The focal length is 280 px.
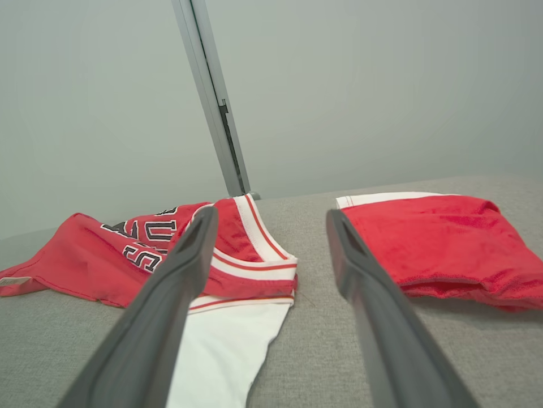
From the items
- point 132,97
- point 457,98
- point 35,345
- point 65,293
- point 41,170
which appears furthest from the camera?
point 41,170

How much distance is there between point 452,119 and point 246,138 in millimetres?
501

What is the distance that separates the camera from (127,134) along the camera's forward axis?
756 mm

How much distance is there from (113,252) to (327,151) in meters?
0.541

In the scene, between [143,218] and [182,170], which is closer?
[143,218]

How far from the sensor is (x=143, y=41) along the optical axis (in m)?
0.636

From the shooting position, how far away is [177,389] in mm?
202

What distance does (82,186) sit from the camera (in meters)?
0.865

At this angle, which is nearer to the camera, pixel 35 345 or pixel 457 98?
pixel 35 345

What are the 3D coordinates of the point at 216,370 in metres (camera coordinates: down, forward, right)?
(0.125, 0.208, -0.041)

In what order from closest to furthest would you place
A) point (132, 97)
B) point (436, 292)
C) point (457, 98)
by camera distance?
point (436, 292) → point (457, 98) → point (132, 97)

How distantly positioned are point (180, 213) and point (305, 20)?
510mm

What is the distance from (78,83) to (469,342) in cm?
91.6

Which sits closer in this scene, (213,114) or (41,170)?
(213,114)

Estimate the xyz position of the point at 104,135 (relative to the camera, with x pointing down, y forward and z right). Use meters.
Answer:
(-0.190, 0.768, -0.463)

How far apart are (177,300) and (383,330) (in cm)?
5.0

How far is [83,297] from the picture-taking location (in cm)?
31.1

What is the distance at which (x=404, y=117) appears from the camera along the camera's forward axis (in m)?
0.653

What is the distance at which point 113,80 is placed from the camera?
690 millimetres

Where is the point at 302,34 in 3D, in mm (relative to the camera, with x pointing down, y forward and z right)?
(-369, 598, 68)

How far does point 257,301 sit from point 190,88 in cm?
59.3

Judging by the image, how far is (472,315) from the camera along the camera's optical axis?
212 mm

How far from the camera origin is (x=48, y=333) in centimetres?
27.8
